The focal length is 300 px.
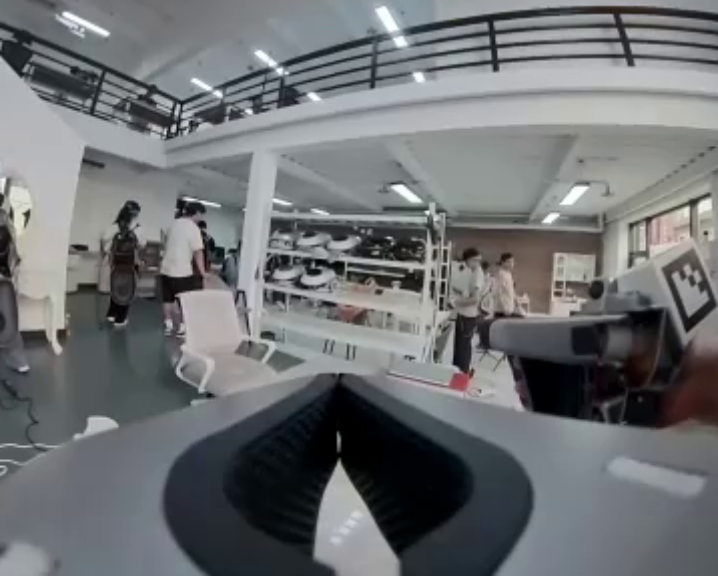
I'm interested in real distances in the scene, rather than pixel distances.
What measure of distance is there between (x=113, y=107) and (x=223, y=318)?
4.41 m

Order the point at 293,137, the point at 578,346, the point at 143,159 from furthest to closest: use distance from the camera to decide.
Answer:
the point at 143,159
the point at 293,137
the point at 578,346

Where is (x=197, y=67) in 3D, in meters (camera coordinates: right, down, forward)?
(-4.187, -5.589, 5.827)

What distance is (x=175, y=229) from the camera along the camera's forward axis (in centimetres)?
298.9

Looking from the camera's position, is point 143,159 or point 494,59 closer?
point 494,59

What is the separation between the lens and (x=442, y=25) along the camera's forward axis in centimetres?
246.3

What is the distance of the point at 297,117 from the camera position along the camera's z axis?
2.87 meters

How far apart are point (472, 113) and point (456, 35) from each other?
123.5 cm

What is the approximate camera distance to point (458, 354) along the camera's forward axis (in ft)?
12.96

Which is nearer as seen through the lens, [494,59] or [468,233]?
[494,59]

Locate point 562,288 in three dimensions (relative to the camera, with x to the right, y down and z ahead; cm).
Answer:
(420.1, 13.8, 576.8)

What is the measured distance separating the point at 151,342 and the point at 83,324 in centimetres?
99.9

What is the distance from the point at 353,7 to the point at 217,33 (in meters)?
2.68

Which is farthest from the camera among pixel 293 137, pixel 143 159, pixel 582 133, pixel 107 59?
pixel 107 59

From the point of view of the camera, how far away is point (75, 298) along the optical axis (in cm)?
370.5

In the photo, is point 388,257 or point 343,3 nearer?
point 388,257

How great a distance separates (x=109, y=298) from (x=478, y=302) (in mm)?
5720

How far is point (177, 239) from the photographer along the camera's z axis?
2997 millimetres

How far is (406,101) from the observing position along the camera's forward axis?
242.5 centimetres

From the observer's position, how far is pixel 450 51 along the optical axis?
2.47 meters

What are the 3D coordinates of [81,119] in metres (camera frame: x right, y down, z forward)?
(-3.895, -2.176, 2.785)

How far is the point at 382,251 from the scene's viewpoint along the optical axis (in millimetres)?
3023

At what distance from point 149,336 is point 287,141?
9.431 feet
